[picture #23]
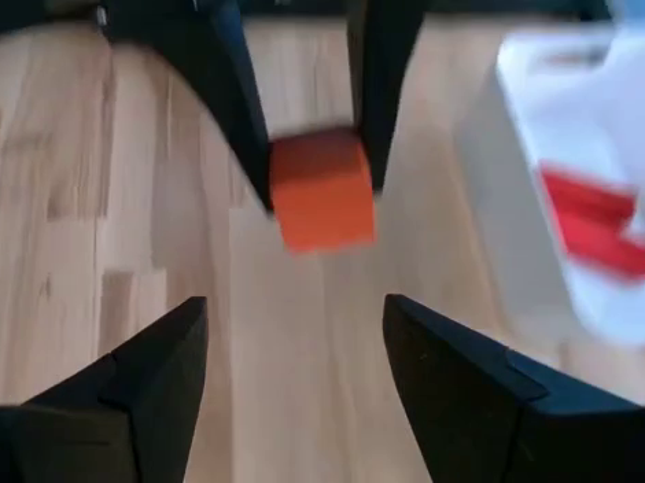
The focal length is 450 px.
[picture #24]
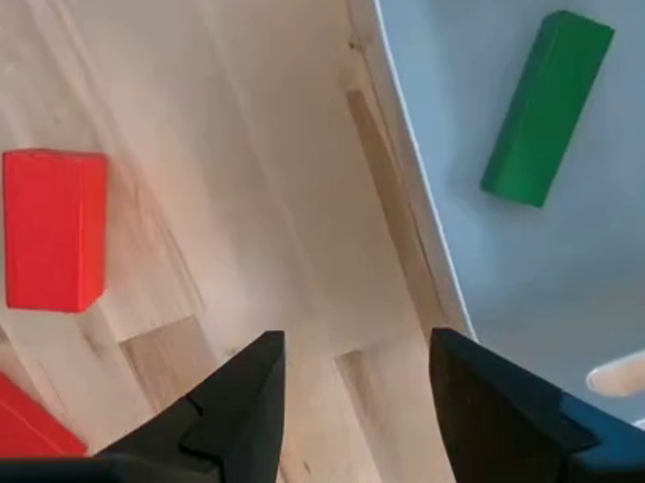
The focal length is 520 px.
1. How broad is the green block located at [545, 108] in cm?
2.8
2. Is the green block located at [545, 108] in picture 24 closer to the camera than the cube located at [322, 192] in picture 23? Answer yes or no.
No.
